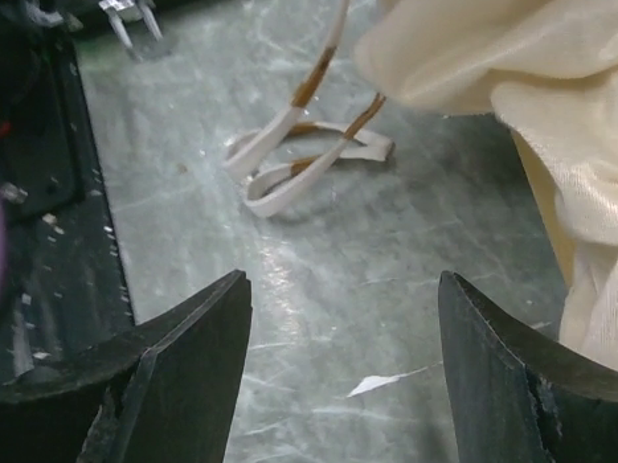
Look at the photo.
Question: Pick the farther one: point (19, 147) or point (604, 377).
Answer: Point (19, 147)

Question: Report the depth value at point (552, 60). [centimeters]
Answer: About 13.3 centimeters

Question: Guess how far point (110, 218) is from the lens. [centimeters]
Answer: About 32.2 centimeters

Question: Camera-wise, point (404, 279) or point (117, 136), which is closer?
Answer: Point (404, 279)

